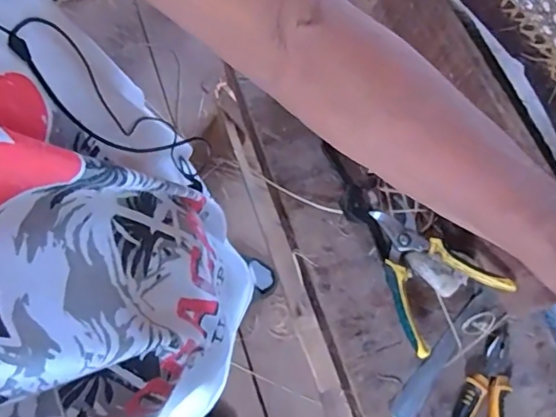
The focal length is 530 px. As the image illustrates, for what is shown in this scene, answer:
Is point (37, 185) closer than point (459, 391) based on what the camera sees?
Yes

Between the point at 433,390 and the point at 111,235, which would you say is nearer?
the point at 111,235

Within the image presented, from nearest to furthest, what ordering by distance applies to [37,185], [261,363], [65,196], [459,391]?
[37,185] < [65,196] < [459,391] < [261,363]

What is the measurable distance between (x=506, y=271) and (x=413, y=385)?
17.8 centimetres

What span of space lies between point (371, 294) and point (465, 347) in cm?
12.7

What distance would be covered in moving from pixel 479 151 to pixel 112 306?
234 mm

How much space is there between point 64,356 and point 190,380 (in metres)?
0.19

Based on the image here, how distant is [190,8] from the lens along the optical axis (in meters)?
0.29

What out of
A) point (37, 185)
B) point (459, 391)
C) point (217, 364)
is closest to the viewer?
point (37, 185)

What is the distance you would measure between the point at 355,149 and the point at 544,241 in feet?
0.41

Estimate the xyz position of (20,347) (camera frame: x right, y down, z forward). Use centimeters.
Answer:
(-11.4, 6.1, 23.4)

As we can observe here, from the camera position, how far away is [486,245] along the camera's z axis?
0.66m

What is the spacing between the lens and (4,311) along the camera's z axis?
0.794ft

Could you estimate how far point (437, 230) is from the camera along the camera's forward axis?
697 millimetres

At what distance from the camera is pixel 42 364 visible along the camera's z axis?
250 millimetres

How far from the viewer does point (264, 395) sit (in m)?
1.29

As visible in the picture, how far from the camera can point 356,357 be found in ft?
2.10

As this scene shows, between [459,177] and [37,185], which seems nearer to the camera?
[37,185]

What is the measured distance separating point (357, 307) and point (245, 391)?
2.379 feet

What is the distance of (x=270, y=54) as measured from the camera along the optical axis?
32.5cm

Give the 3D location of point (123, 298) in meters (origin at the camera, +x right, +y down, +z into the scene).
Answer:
(-0.096, 0.056, 0.329)

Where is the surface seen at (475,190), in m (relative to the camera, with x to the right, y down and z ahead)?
(0.113, -0.010, 0.307)

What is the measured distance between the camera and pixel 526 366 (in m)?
0.65
